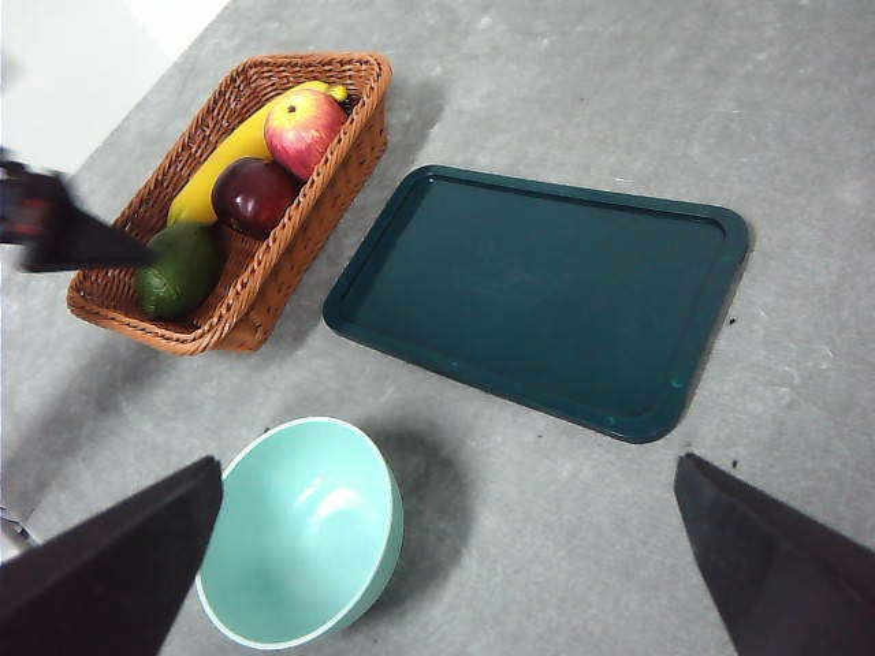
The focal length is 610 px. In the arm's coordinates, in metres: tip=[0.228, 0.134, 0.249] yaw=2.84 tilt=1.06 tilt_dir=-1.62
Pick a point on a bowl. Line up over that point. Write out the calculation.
Bowl: at (309, 535)
Where the gripper would land: (637, 653)
Gap right in the picture ~ -0.183 m
Gap up in the picture ~ 0.072 m
Picture right, in the arm's axes = (cos(yaw), sin(yaw)) = (cos(2.84), sin(2.84)) = (-0.955, 0.297)
Picture up, in the arm's axes = (-sin(yaw), cos(yaw)) = (-0.297, -0.955)
Move = gap right * picture right + gap up * picture up = -0.183 * (-0.955, 0.297) + 0.072 * (-0.297, -0.955) = (0.153, -0.123) m
Target = tip + move = (0.228, 0.134) + (0.153, -0.123) = (0.381, 0.011) m
Distance to move = sqrt(0.153**2 + (-0.123)**2) = 0.196 m
Lined up before moving (within 0.02 m)? 0.196 >= 0.02, so no
